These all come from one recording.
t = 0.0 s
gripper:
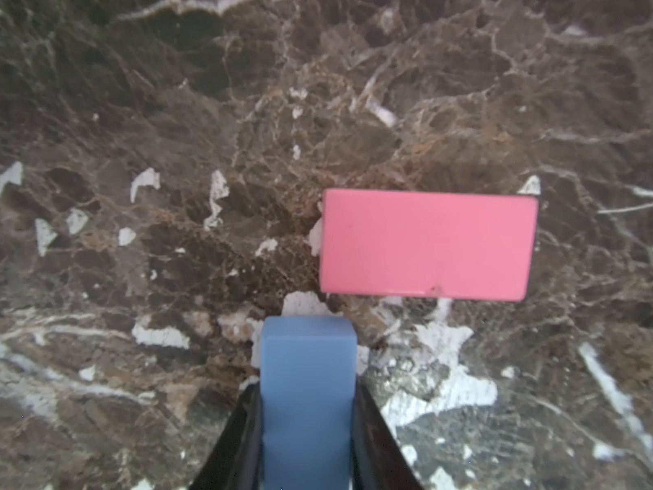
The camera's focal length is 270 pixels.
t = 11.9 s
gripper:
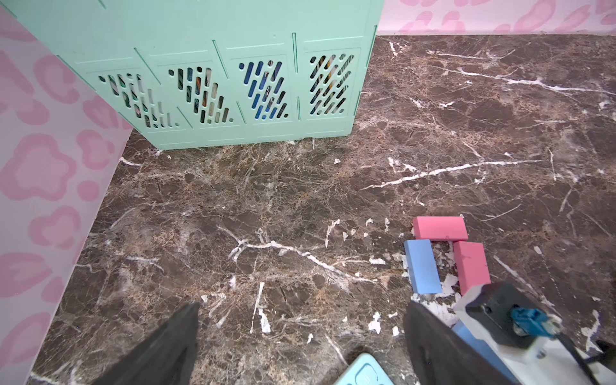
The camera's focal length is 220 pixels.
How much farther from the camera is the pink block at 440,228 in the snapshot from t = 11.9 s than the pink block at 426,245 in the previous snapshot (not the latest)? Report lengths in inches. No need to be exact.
8 in
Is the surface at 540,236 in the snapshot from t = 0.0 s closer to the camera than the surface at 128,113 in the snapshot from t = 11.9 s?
Yes
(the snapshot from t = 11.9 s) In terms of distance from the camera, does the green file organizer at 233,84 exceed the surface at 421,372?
Yes
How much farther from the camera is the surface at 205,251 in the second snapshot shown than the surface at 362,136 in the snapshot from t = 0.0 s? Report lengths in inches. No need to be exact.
8 in
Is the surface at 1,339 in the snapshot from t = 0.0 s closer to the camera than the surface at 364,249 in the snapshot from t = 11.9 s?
Yes
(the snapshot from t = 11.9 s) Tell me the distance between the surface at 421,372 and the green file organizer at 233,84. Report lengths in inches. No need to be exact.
11 in
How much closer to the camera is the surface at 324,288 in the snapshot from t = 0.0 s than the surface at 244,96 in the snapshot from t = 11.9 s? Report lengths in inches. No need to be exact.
8 in
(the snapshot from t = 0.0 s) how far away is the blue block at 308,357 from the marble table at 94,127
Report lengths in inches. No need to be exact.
4 in
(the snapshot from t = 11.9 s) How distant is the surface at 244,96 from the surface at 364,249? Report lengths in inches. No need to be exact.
10 in
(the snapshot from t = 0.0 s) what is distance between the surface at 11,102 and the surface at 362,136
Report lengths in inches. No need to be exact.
4 in
